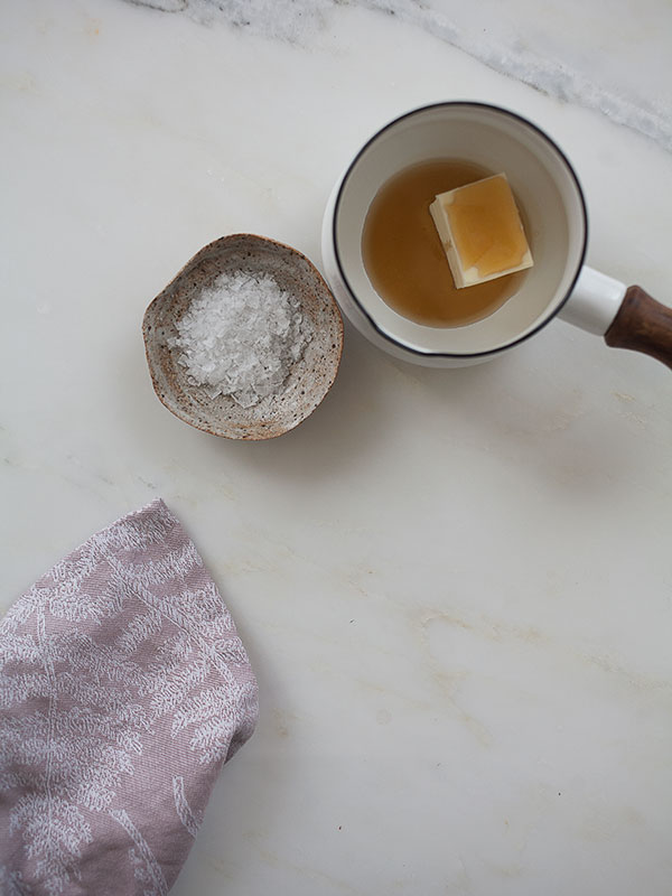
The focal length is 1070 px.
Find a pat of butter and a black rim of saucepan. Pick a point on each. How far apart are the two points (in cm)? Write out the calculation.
Pat of butter: pixel (481, 231), depth ≈ 57.5 cm
Black rim of saucepan: pixel (526, 334), depth ≈ 54.0 cm
Gap in the image plane ≈ 6.2 cm
Depth gap = 57.5 - 54.0 = 3.5 cm
Total distance = sqrt(gap in the image plane^2 + depth gap^2) = sqrt(6.2^2 + 3.5^2) = 7.1 cm
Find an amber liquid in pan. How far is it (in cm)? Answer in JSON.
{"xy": [422, 249], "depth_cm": 59.6}
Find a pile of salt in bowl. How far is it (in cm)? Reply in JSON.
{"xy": [242, 337], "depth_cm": 59.6}
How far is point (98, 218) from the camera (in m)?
0.618
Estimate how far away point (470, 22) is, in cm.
61.3
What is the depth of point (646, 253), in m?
0.622
